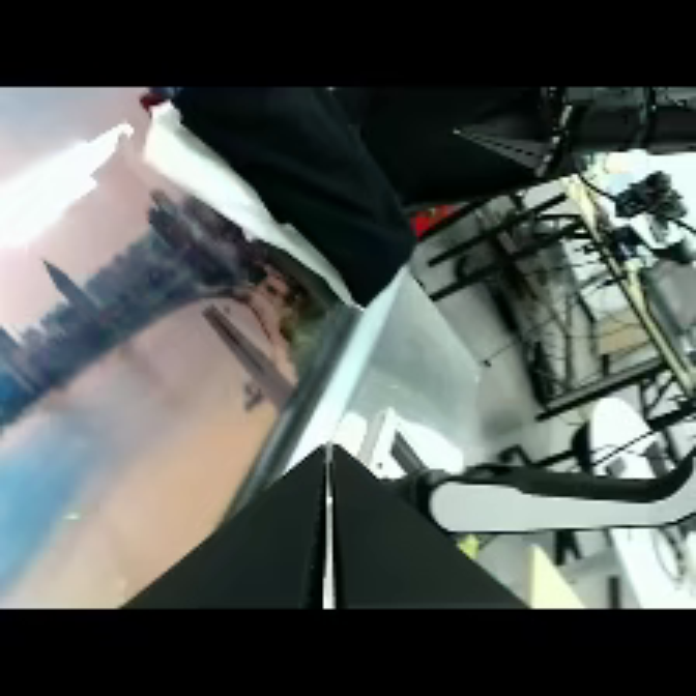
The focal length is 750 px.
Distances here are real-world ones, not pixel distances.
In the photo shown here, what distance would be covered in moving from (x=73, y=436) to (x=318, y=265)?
41.1 cm

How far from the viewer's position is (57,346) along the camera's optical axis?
61.2cm

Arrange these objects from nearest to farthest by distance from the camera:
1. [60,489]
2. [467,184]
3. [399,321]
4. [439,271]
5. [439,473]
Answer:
[60,489], [439,473], [399,321], [467,184], [439,271]

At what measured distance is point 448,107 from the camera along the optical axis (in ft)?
4.65

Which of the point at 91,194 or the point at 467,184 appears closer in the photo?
the point at 91,194

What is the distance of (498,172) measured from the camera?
1540mm

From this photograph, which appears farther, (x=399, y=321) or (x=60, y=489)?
(x=399, y=321)

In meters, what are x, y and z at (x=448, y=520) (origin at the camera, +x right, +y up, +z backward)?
(0.130, -0.167, -0.778)

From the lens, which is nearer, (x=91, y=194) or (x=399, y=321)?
(x=91, y=194)

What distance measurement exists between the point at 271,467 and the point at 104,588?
0.24 m

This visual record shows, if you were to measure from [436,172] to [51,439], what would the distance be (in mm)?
1159

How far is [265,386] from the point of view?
80.8 cm

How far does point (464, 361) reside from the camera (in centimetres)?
126.0

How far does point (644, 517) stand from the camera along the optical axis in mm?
728

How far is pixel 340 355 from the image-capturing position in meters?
0.95

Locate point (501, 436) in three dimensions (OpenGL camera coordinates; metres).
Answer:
(0.765, -0.330, -3.223)

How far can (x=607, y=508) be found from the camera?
0.73m

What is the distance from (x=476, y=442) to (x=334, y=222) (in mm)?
2290

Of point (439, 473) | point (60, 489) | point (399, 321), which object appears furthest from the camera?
point (399, 321)

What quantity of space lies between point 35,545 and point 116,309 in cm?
23.4

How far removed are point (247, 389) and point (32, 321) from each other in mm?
245

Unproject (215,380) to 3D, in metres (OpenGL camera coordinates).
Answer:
(-0.109, -0.021, -0.750)

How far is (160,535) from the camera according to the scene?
2.026 ft
